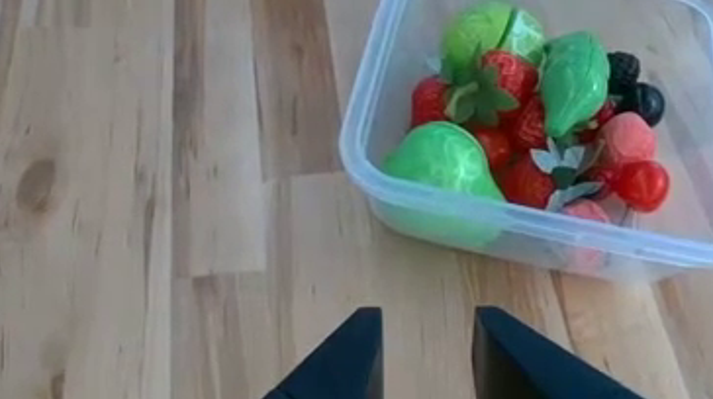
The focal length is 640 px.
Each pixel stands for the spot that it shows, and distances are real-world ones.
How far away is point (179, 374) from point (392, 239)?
0.367 feet

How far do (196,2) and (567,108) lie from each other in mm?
215

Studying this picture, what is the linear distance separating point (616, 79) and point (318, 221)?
0.169m

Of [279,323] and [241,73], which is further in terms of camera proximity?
[241,73]

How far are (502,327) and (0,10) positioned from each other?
0.364m

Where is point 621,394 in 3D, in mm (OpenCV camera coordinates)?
(31, 23, 72)

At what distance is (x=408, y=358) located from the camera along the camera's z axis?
272 mm

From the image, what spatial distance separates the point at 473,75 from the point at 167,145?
15.3cm

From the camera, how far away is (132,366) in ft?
0.869

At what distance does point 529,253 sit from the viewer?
28.7cm

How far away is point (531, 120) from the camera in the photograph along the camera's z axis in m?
0.297

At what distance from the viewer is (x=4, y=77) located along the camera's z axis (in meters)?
0.336

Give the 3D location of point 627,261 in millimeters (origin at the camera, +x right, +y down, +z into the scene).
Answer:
(120, 27, 278)

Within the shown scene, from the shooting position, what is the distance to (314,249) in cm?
29.6

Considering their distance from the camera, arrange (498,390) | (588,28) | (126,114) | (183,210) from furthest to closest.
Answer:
(588,28), (126,114), (183,210), (498,390)

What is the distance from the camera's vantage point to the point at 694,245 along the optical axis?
9.48 inches

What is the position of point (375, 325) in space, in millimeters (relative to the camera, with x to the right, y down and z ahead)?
(3, 19, 95)

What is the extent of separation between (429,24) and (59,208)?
22.0 cm

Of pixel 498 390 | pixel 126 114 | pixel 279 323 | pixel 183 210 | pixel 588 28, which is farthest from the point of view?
pixel 588 28

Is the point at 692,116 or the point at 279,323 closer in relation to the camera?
the point at 279,323

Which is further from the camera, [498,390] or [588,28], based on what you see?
[588,28]

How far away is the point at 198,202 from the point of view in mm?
305

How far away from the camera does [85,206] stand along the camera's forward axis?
30.1 centimetres
